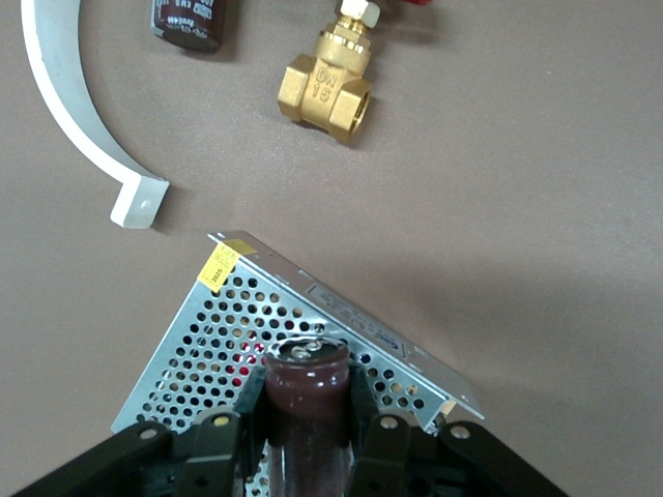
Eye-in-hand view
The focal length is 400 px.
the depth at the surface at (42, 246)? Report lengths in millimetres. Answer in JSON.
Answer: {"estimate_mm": 213}
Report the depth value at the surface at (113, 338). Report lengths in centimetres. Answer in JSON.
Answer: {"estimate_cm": 21.3}
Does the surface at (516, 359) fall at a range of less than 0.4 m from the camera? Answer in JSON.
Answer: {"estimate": true}
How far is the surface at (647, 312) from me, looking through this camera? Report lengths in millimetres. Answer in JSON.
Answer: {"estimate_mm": 177}
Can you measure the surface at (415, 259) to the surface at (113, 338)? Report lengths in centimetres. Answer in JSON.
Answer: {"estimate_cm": 16.4}
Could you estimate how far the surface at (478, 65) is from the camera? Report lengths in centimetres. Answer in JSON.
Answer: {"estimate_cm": 17.6}
